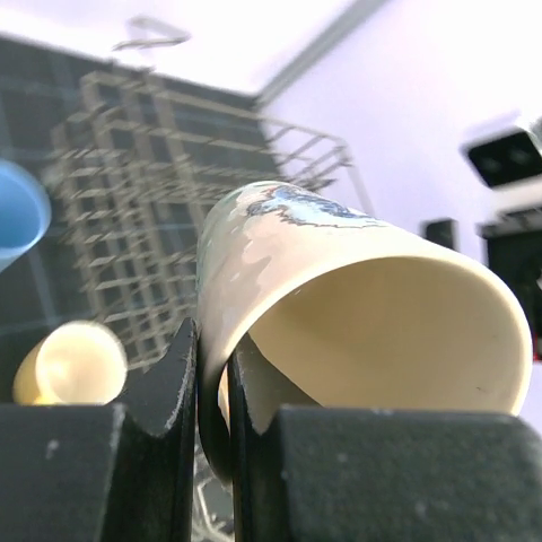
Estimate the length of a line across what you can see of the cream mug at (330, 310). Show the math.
Actual span ≈ 8.1 cm
Edges: (200, 341), (492, 273)
Span in pixels = √((492 - 200)² + (341 - 273)²) = 300 px
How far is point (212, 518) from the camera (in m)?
0.52
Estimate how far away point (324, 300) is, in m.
0.20
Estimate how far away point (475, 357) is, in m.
0.14
